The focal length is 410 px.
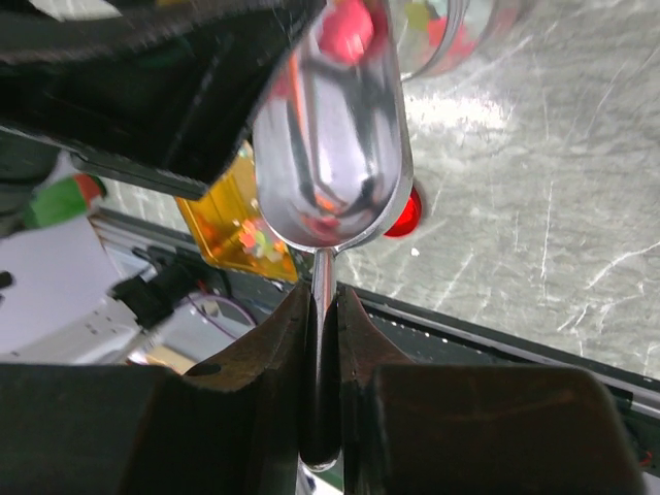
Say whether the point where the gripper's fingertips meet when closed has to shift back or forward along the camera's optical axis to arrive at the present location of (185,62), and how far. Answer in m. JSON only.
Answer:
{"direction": "back", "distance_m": 0.021}

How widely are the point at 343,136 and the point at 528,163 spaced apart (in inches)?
8.24

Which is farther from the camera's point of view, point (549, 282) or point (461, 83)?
point (549, 282)

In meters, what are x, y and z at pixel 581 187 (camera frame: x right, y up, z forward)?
(0.174, 0.042, 0.287)

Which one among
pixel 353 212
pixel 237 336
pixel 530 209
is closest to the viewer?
pixel 353 212

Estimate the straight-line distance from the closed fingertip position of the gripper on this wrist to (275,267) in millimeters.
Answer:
352

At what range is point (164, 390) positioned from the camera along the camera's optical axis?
0.04m

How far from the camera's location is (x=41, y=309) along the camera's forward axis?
79.0cm

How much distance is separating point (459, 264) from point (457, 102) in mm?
151

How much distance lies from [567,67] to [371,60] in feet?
0.60

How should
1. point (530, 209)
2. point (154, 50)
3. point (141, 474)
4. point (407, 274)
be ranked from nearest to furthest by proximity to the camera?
1. point (141, 474)
2. point (154, 50)
3. point (530, 209)
4. point (407, 274)

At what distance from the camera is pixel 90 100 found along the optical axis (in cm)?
12.2

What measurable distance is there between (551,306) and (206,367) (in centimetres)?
35.1

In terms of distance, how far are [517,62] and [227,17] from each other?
215mm

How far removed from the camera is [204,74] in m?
0.14

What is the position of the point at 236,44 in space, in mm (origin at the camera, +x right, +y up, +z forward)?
(-33, 66, 133)

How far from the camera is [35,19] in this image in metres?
0.10

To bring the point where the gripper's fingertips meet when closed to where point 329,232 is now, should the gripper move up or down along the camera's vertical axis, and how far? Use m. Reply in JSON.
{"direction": "up", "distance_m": 0.023}

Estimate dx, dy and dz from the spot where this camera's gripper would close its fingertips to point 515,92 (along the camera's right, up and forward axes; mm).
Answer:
(128, 124, 128)

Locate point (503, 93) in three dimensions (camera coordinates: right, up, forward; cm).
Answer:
(11.6, 10.6, 28.1)

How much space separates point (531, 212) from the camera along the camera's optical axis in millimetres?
318

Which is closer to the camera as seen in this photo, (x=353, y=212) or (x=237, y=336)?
(x=353, y=212)

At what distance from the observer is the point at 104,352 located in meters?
0.54

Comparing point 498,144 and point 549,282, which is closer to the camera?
point 498,144

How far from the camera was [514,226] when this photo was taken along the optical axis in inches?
13.05

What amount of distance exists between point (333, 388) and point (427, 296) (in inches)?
13.21

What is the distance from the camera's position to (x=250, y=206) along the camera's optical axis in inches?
19.84
